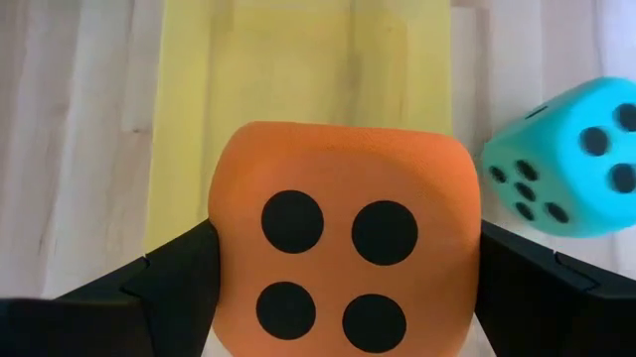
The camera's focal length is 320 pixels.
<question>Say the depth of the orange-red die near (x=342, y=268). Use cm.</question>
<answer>8.7 cm</answer>
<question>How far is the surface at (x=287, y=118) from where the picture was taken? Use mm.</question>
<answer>269 mm</answer>
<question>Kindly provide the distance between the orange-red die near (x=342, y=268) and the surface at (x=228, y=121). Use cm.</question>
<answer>21.1 cm</answer>
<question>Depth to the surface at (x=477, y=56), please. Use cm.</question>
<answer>27.4 cm</answer>
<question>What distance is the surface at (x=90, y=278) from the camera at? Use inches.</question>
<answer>10.2 in</answer>
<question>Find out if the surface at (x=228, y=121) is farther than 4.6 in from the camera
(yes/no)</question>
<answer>yes</answer>
